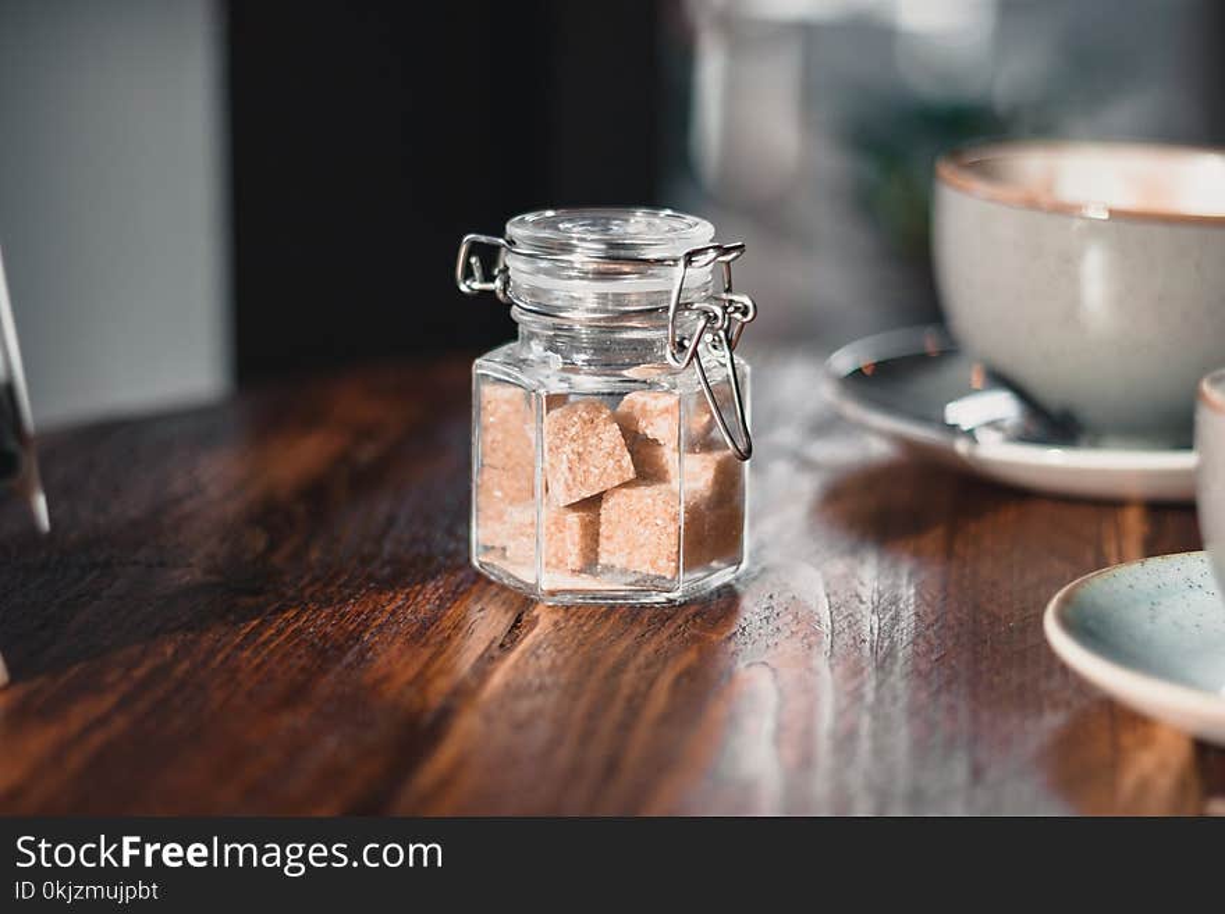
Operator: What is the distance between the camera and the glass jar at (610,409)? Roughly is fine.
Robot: 49 cm
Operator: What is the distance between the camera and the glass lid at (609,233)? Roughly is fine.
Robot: 50 cm
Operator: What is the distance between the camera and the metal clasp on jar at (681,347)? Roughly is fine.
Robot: 50 cm
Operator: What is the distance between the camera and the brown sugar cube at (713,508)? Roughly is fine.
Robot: 51 cm
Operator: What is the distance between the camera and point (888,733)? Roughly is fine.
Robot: 44 cm
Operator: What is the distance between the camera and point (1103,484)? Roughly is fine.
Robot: 57 cm
